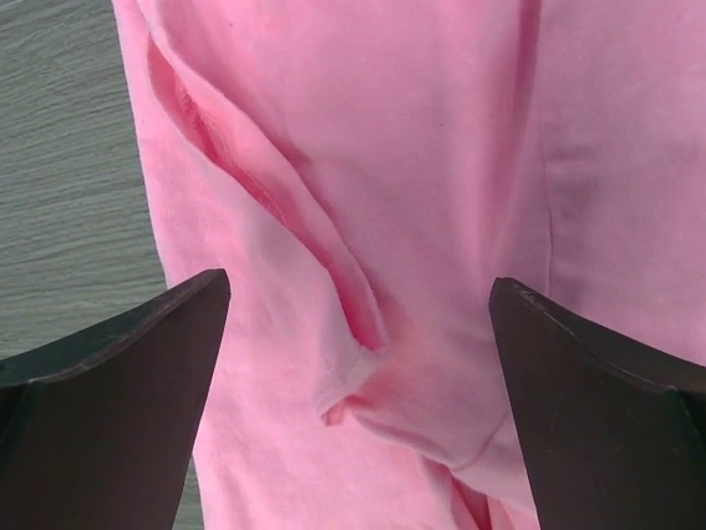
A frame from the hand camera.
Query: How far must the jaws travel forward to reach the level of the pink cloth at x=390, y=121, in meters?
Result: 0.055 m
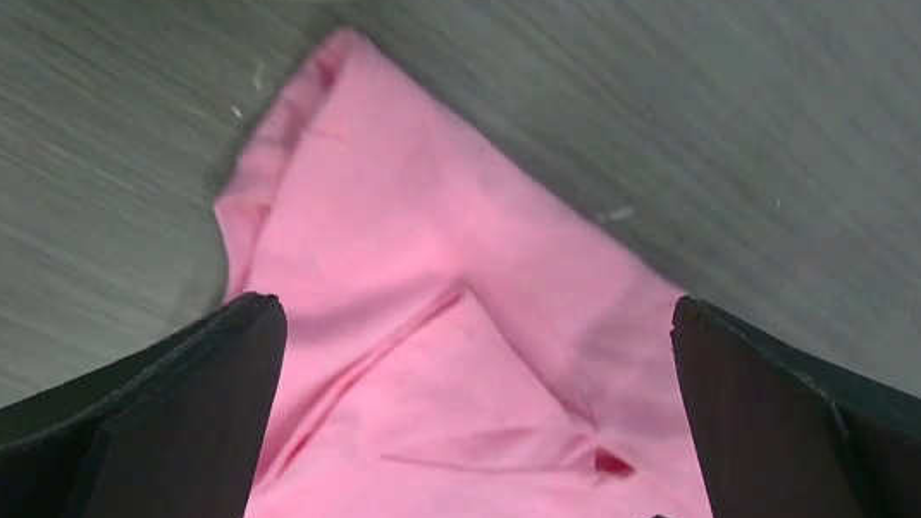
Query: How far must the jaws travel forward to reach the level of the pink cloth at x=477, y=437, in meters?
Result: 0.054 m
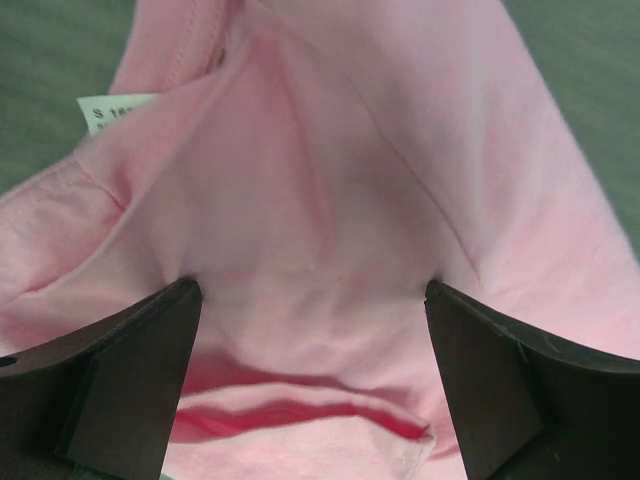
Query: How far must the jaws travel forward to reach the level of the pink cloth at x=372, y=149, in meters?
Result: 0.036 m
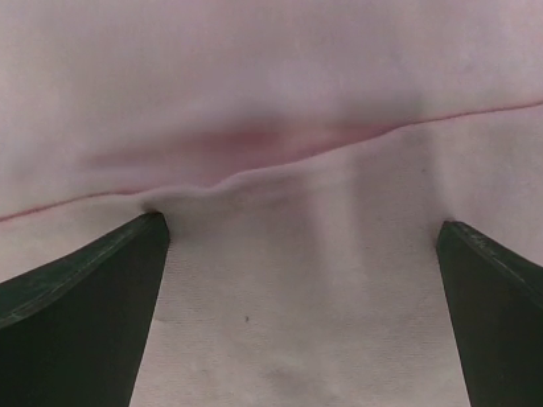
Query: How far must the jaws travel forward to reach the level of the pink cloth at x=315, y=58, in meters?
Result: 0.034 m
